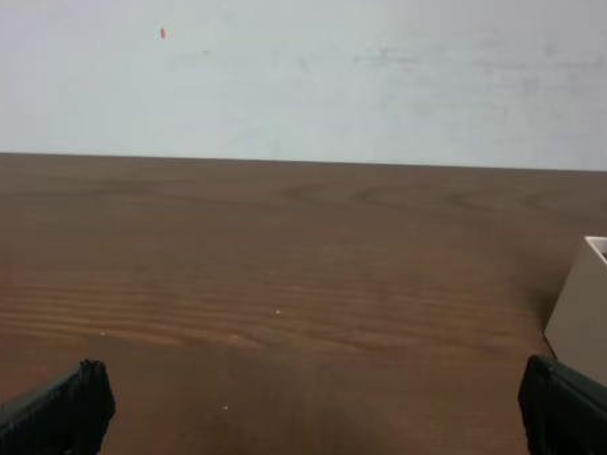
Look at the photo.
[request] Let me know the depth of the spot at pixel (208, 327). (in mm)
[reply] Maybe 337 mm.
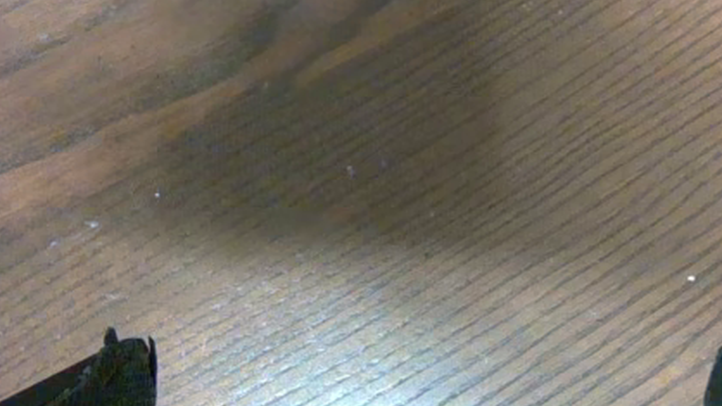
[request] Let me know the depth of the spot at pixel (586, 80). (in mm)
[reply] Maybe 173 mm.
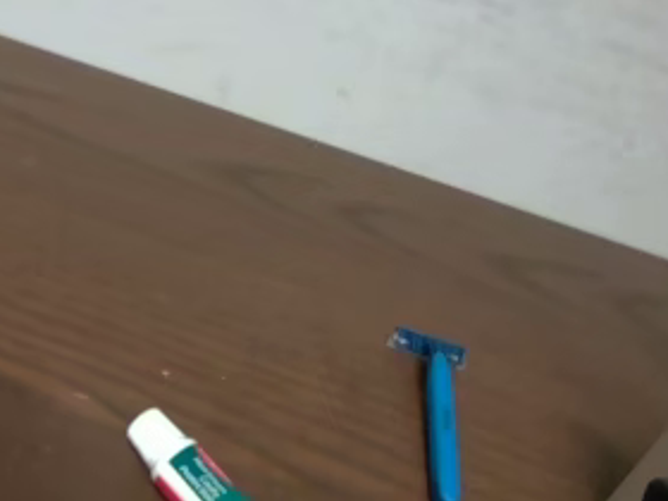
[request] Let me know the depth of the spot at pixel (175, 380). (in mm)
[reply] Maybe 344 mm.
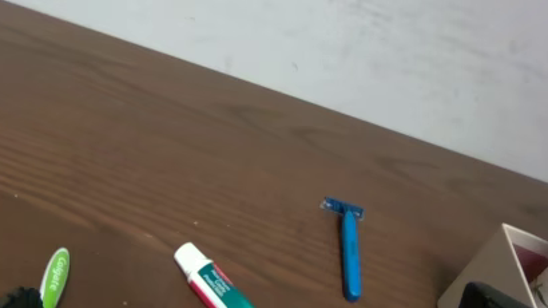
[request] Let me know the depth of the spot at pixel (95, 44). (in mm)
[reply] Maybe 552 mm.
